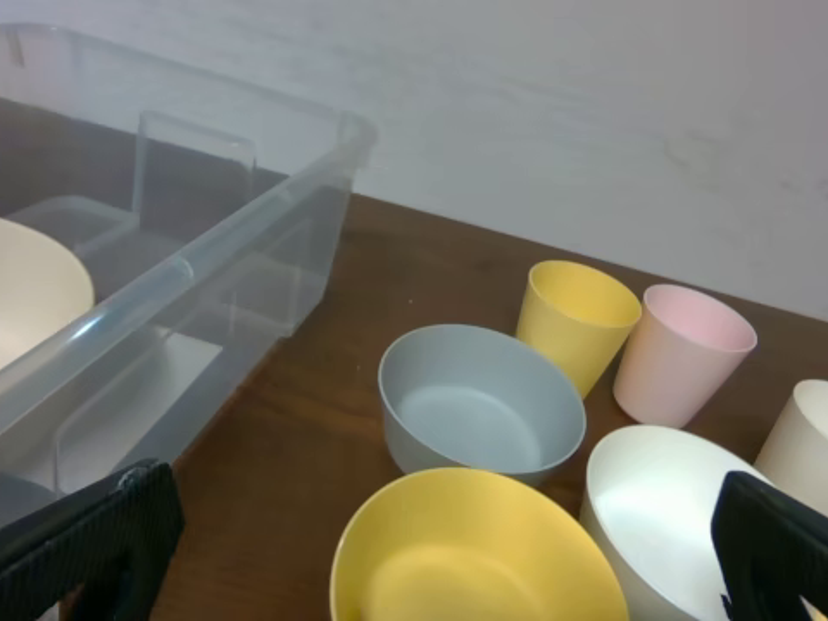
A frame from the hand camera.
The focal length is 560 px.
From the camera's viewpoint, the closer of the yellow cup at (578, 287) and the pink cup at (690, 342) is the pink cup.
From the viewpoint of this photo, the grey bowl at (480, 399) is 14.6 inches away.
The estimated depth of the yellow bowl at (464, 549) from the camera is 10.6 inches.
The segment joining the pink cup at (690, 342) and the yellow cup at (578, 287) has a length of 3.3 inches.
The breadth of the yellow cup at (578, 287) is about 2.7 inches.
